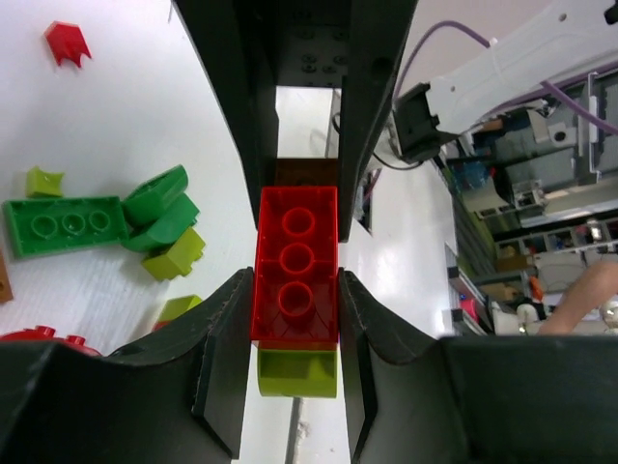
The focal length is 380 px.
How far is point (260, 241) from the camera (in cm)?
14.9
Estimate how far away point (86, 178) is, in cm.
25.1
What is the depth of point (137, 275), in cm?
26.5
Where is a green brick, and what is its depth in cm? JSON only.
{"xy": [45, 226], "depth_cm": 21.6}
